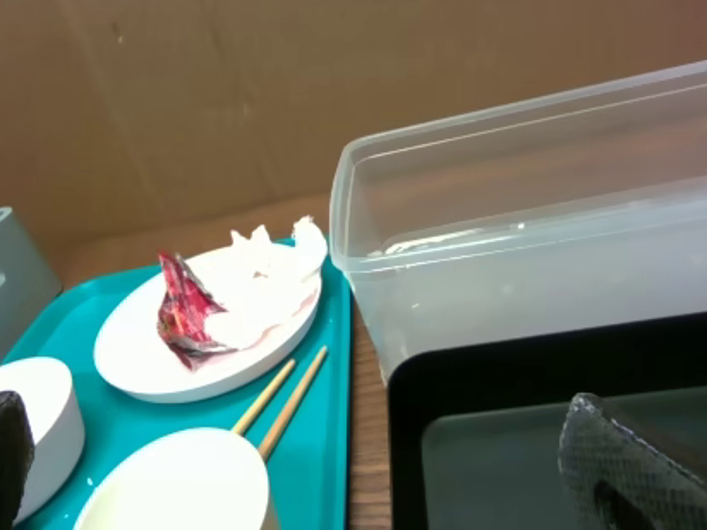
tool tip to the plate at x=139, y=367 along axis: 26.2cm.
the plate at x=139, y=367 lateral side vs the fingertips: Left.
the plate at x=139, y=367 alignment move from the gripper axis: Left by 11.8cm / down by 20.6cm.
